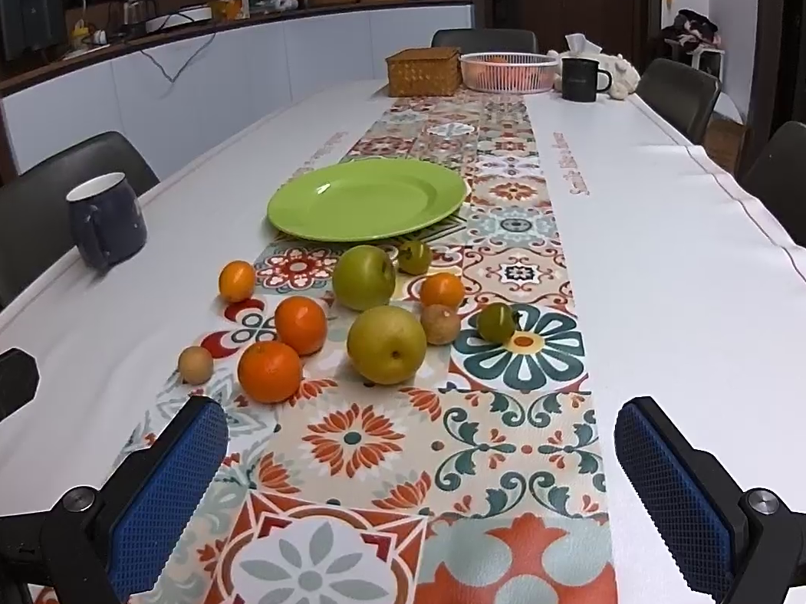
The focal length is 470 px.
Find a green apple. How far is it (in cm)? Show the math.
Location: (386, 341)
Edge pixels: (347, 345), (426, 345)
Size in pixels = 426 - 347 = 79 px
Physical size ≈ 4.8 cm
Depth = focal length * physical size / size in pixels = 470 * 4.8 / 79 = 28.6 cm
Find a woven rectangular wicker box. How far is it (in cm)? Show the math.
Location: (416, 71)
Edge pixels: (388, 73), (460, 70)
Size in pixels = sqrt((460 - 388)^2 + (73 - 70)^2) = 72 px
Physical size ≈ 17.0 cm
Depth = focal length * physical size / size in pixels = 470 * 17.0 / 72 = 111.0 cm
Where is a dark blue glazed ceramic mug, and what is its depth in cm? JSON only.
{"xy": [105, 213], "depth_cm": 42.5}
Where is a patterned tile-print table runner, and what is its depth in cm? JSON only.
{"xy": [386, 556], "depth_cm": 19.3}
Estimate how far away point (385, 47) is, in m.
2.034
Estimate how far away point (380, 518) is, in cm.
21.2
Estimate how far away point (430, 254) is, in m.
0.401
